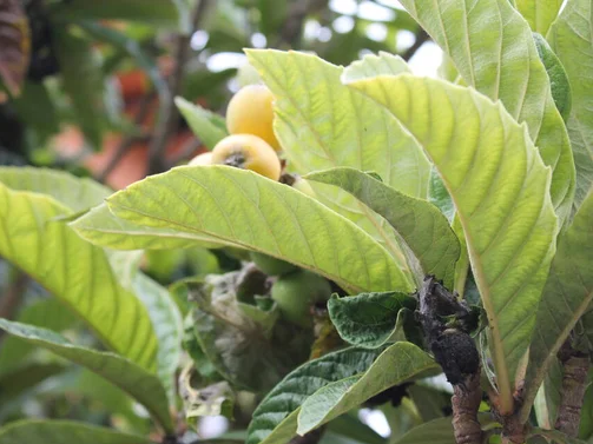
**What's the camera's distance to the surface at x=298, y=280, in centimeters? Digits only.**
77.8

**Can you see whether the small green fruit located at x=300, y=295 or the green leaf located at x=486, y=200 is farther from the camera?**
small green fruit

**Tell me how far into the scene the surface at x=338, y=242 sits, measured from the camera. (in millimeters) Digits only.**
719

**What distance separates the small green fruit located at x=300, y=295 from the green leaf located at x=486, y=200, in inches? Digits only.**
6.0

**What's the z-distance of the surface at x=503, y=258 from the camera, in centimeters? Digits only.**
67.7

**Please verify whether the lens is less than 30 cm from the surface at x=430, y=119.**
no

